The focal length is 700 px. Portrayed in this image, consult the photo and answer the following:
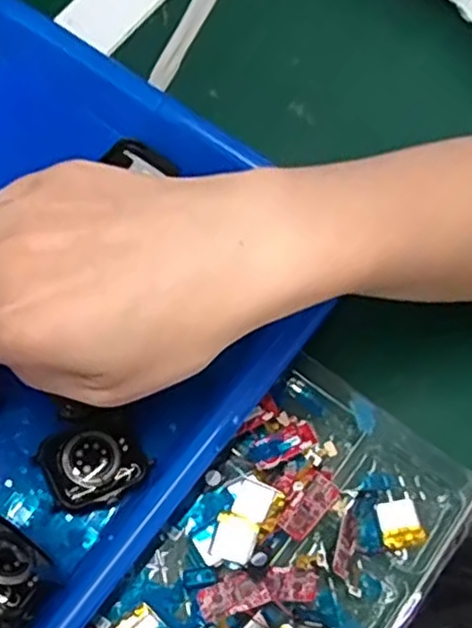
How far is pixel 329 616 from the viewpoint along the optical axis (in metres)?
0.292

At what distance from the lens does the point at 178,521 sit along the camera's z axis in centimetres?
29.8

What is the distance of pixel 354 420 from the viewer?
33.3 centimetres

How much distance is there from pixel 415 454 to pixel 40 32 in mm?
280

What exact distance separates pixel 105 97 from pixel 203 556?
23.1cm

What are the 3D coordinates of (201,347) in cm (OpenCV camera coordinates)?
(-1.2, 1.3, 23.6)

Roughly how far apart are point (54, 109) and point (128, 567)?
0.765ft

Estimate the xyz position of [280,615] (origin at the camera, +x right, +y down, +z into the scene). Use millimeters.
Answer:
(19, 129, 279)

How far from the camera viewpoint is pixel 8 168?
365 mm

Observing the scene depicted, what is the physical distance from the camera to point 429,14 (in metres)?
0.450

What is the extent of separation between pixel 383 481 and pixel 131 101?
22.2 cm

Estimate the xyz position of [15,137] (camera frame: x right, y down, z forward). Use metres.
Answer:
(-0.114, -0.086, 0.371)

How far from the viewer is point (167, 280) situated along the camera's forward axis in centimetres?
22.9

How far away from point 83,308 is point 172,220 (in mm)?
41

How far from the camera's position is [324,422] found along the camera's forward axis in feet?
1.114

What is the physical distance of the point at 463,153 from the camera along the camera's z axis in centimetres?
30.6

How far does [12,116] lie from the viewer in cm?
37.5
